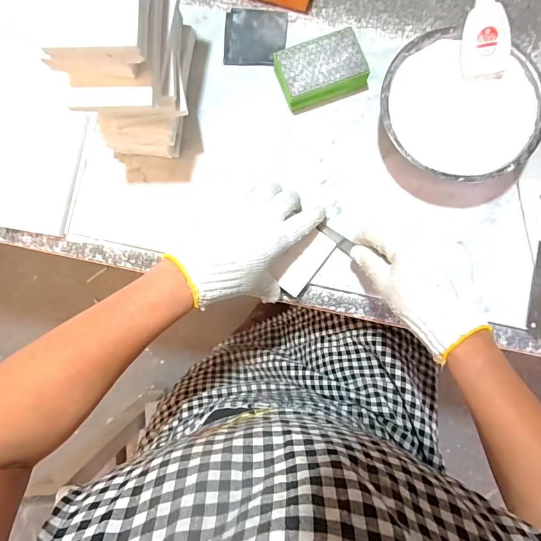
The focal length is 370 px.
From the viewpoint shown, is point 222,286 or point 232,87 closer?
point 222,286

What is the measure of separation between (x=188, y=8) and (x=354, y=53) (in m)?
0.216

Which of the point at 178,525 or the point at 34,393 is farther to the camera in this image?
the point at 34,393

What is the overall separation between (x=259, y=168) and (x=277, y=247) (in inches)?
4.94

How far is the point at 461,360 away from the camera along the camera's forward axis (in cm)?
29.1

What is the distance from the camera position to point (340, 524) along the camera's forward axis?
16.1 centimetres

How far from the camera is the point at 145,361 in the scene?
3.883 ft

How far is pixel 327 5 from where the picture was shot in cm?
46.3

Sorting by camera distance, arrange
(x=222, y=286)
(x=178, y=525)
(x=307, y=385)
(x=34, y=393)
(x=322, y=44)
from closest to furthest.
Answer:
(x=178, y=525), (x=34, y=393), (x=222, y=286), (x=322, y=44), (x=307, y=385)

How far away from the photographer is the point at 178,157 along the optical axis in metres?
0.433

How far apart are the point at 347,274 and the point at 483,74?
255 millimetres

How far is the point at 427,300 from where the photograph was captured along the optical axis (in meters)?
0.306

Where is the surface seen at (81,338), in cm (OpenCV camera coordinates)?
(-14.5, 5.2, 28.3)

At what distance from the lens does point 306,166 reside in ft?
1.405

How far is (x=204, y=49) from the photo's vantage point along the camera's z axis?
452 millimetres

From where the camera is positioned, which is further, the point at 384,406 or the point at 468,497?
the point at 384,406

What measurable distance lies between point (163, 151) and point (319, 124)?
18.2 centimetres

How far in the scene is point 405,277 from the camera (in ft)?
1.039

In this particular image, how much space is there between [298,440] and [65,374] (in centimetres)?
17.6

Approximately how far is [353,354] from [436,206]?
20.9 cm

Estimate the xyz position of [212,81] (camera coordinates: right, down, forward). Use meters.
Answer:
(-0.070, -0.228, 0.446)

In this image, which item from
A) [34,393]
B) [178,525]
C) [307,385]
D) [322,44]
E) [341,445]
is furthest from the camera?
[307,385]

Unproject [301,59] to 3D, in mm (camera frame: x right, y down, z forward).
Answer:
(35, -236, 413)
